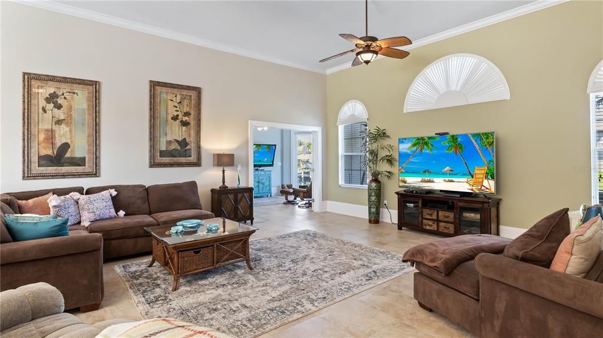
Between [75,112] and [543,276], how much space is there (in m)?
5.66

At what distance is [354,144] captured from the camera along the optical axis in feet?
23.5

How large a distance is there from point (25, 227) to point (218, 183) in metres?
3.55

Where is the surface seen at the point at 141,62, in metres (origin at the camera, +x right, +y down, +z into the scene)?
(-2.66, -1.76, 5.09)

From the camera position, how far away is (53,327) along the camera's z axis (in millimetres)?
1300

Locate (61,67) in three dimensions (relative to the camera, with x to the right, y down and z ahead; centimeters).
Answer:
(-347, -147, 443)

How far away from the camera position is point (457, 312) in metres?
2.25

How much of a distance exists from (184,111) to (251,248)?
9.20 ft

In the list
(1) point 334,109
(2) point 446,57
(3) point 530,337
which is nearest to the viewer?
(3) point 530,337

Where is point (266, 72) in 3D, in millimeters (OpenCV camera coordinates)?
(-757, -2079, 6625)

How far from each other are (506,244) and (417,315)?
99 cm

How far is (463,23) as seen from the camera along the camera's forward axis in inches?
198

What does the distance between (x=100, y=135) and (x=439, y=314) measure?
5074mm

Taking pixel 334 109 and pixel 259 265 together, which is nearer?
pixel 259 265

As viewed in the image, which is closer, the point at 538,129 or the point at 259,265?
the point at 259,265

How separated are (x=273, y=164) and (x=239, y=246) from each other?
770cm

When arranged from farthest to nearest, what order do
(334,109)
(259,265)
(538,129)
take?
(334,109)
(538,129)
(259,265)

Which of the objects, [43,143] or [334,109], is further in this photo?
[334,109]

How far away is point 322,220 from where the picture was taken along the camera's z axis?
659cm

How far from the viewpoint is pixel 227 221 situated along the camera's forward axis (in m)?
4.06

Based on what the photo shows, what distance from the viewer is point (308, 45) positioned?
19.5 feet

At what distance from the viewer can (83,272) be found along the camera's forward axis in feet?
8.48

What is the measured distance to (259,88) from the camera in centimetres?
652
